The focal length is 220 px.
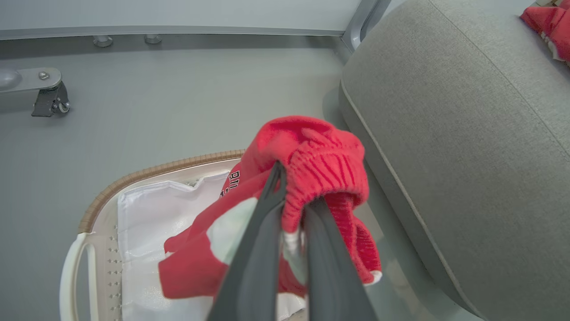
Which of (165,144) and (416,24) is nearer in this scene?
(416,24)

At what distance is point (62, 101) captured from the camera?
366 millimetres

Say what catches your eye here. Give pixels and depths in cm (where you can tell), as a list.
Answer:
- basket [147, 172]: 25.0 cm
- seat [445, 111]: 31.3 cm
- clothing [311, 156]
- caster [49, 95]: 34.4 cm

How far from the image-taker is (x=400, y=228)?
0.493 metres

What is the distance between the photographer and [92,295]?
199mm

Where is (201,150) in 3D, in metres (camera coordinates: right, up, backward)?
(-0.171, 0.004, -0.438)

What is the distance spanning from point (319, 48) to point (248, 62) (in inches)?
10.47

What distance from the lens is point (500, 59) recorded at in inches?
10.95

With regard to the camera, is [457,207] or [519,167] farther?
[457,207]

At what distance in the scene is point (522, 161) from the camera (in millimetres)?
254

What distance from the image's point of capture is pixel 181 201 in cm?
30.4

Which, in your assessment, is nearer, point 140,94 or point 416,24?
point 416,24

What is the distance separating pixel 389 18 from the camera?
1.243ft

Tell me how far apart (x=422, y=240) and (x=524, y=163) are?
0.696 feet

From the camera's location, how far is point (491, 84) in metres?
0.276

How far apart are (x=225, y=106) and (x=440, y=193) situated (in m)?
0.451

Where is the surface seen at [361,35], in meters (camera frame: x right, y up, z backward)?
(0.241, 0.375, -0.691)

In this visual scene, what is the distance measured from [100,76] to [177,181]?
359 millimetres
